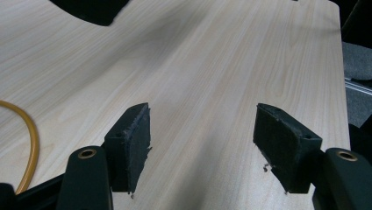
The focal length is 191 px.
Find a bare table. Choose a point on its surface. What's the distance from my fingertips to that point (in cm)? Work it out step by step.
Where the fingertips would meet: pixel (202, 117), depth ≈ 11.4 cm
Bare table: pixel (227, 56), depth ≈ 24.6 cm
Ahead = object depth − fingertip depth = 24.6 − 11.4 = 13.2 cm
Right of the fingertips ≈ 4.4 cm
Down from the fingertips ≈ -7.1 cm
Distance = √(ahead² + right² + down²) = √(13.2² + 4.4² + (-7.1)²) = 15.6 cm
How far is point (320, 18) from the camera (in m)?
0.318
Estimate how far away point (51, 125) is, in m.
0.173
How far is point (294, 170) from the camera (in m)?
0.072
